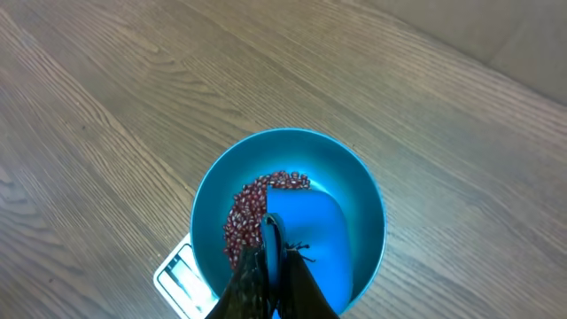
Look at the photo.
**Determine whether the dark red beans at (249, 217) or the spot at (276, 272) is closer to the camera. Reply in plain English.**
Between the dark red beans at (249, 217) and the spot at (276, 272), the one more in the foreground is the spot at (276, 272).

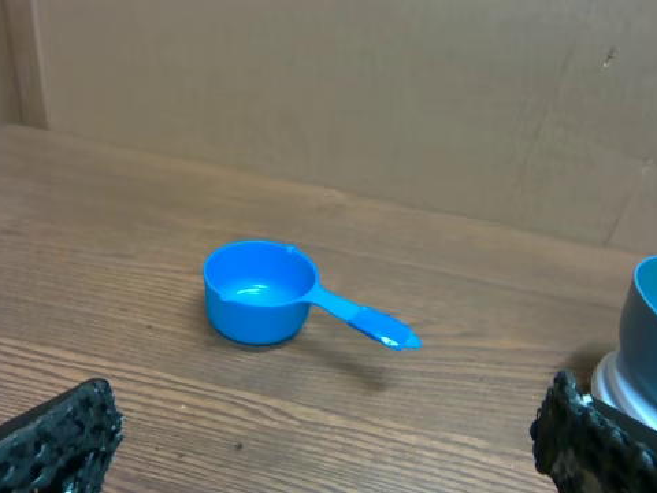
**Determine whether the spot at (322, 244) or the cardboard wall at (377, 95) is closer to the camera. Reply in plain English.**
Between the spot at (322, 244) and the cardboard wall at (377, 95), the one more in the foreground is the spot at (322, 244).

